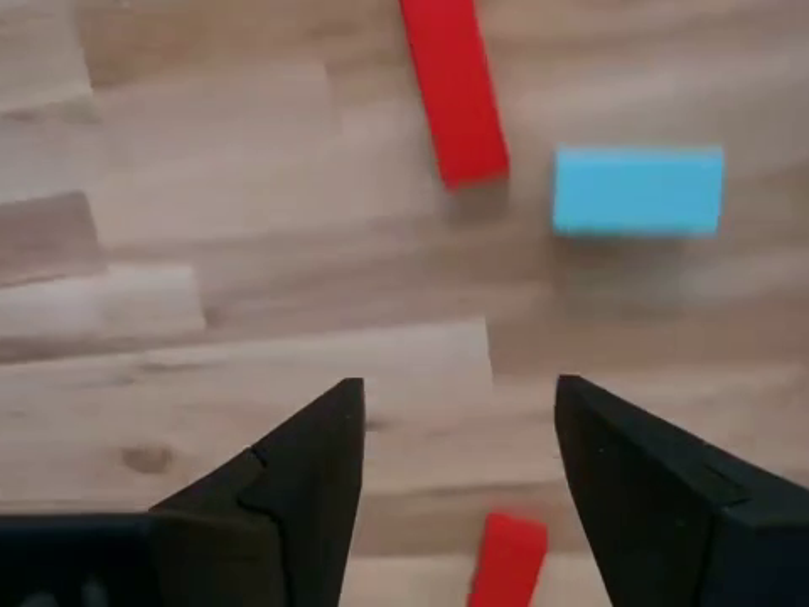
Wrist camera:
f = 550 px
(1) To shift the view from the teal block near (x=637, y=191) toward the red bar, should the camera pan left or right?
A. right B. left
Solution: B
(2) If the robot visits the red bar first and then the teal block near (x=637, y=191), which way does it travel between them, right or left?
A. left B. right
Solution: B
